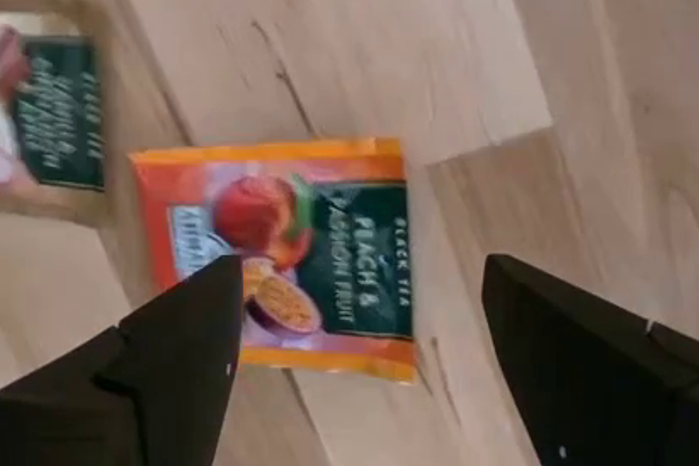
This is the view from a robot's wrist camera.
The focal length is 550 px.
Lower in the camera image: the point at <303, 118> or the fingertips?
The fingertips are lower in the camera image.
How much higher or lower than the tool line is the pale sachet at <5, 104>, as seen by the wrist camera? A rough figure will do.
Nudge it 2 cm up.
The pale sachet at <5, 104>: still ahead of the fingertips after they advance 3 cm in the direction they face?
yes
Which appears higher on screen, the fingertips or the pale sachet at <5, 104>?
The pale sachet at <5, 104> is higher in the photo.
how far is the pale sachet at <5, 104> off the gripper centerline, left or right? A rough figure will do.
Best guess: 10 cm left.
